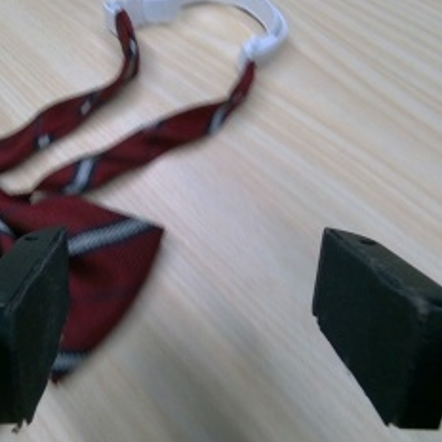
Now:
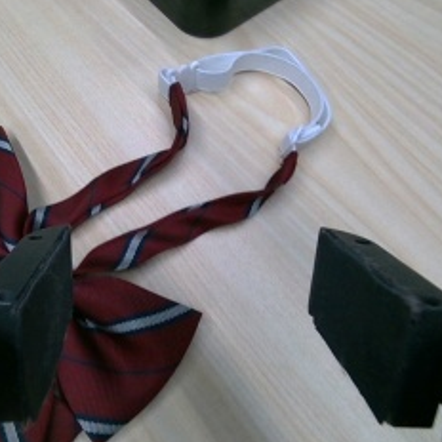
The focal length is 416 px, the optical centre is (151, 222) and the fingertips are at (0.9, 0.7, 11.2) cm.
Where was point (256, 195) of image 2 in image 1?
[214, 107]
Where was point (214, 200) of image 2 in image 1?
[169, 120]
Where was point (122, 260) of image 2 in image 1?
[74, 184]
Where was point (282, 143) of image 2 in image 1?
[239, 60]
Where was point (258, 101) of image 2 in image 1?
[211, 29]
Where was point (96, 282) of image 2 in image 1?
[44, 206]
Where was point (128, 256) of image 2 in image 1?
[81, 180]
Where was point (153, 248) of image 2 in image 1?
[107, 171]
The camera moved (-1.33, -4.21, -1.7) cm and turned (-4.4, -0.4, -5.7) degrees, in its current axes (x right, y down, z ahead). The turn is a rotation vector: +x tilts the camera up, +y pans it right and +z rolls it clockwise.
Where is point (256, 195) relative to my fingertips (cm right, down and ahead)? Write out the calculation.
Same point in image 1: (214, 107)
Lens distortion: small
Without the rotation = (214, 107) rotated by (4.4, 0.4, 5.7) degrees = (232, 79)
Disparity in y = 79 - 195 = -116 px
Pixels from centre = 79 - 222 = -143 px
Depth = (focal length · move down - pixels from centre · move ahead) / disparity = (416 · (-4.21) - (-143) · (-1.7)) / (-116) = (-1751.36 - 243.1) / (-116) = -1994.46 / (-116) = 17.2 cm
Right of the camera = (x - centre x) · depth / focal length = (256 - 151) · 17.2 / 416 = 4.3 cm
Down from the camera = (y - centre y) · depth / focal length = (195 - 222) · 17.2 / 416 = -1.1 cm
Offset = (right, down, depth) - fingertips = (4.3, -1.1, 17.2) - (0.9, 0.7, 11.2) = (3.4, -1.8, 6.0) cm
Between the fingers? no
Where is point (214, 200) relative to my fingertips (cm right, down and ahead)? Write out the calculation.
Same point in image 1: (169, 120)
Lens distortion: small
Without the rotation = (169, 120) rotated by (4.4, 0.4, 5.7) degrees = (184, 88)
Disparity in y = 88 - 200 = -112 px
Pixels from centre = 88 - 222 = -134 px
Depth = (focal length · move down - pixels from centre · move ahead) / disparity = (416 · (-4.21) - (-134) · (-1.7)) / (-112) = (-1751.36 - 227.8) / (-112) = -1979.16 / (-112) = 17.7 cm
Right of the camera = (x - centre x) · depth / focal length = (214 - 151) · 17.7 / 416 = 2.7 cm
Down from the camera = (y - centre y) · depth / focal length = (200 - 222) · 17.7 / 416 = -0.9 cm
Offset = (right, down, depth) - fingertips = (2.7, -0.9, 17.7) - (0.9, 0.7, 11.2) = (1.8, -1.6, 6.5) cm
Between the fingers? no
